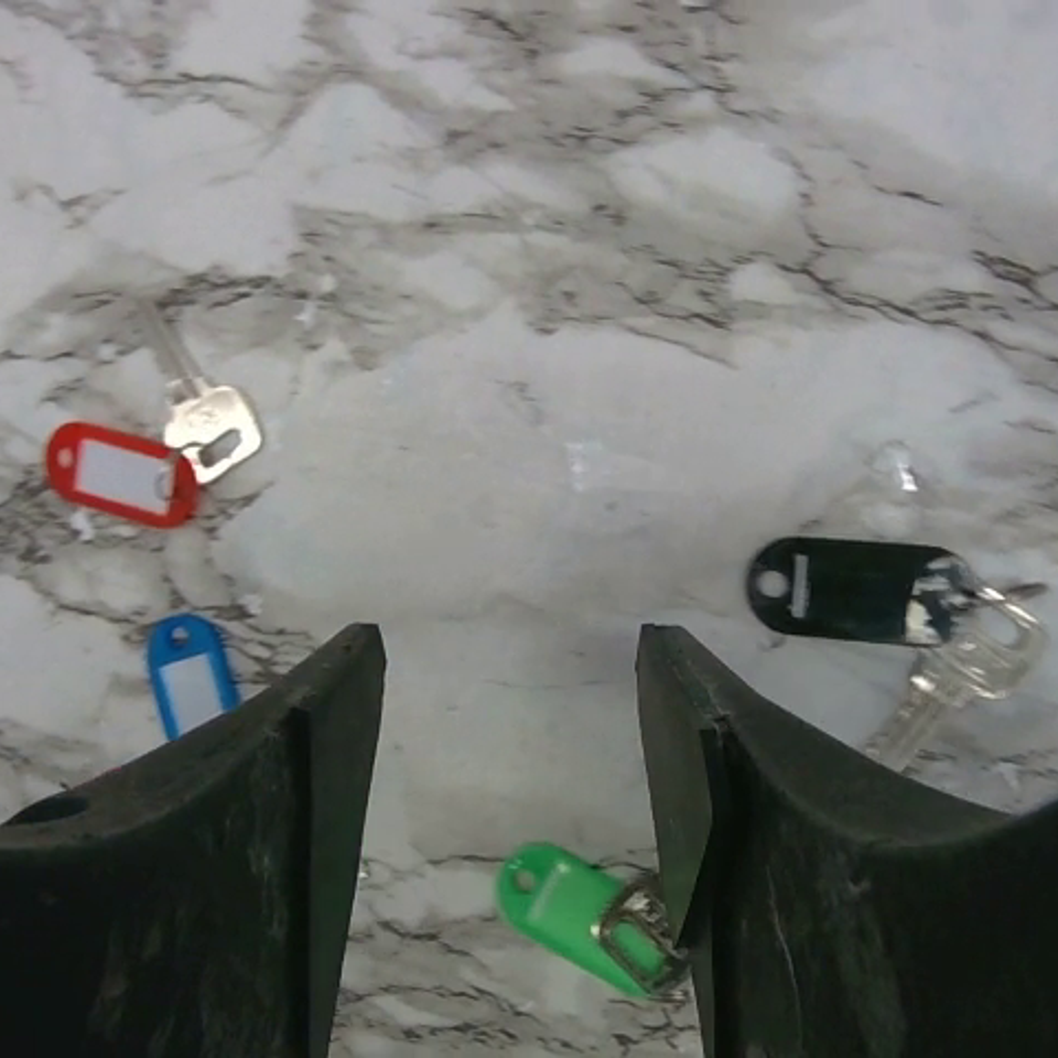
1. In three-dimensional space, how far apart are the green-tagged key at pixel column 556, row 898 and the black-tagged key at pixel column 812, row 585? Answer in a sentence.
The black-tagged key at pixel column 812, row 585 lies at a distance from the green-tagged key at pixel column 556, row 898 of about 9.6cm.
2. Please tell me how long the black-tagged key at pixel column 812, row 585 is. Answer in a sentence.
Along its longest axis, the black-tagged key at pixel column 812, row 585 measures 4.8cm.
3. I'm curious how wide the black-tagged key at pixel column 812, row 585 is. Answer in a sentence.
The real width of the black-tagged key at pixel column 812, row 585 is roughly 2.1cm.
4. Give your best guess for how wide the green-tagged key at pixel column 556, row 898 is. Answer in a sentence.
The estimated width of the green-tagged key at pixel column 556, row 898 is 2.3cm.
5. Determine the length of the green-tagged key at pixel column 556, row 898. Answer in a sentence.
From one end to the other, the green-tagged key at pixel column 556, row 898 is roughly 4.5cm.
